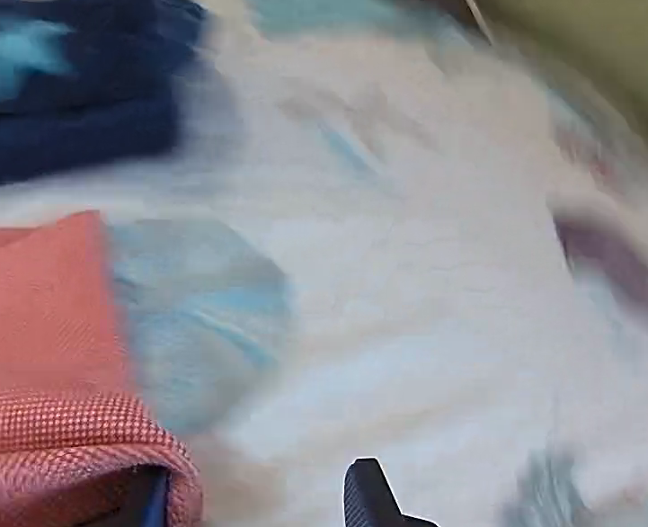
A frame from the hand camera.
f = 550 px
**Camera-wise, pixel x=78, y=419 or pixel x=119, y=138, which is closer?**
pixel x=78, y=419

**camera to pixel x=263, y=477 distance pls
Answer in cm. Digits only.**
13.8

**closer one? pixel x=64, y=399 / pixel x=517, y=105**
pixel x=64, y=399

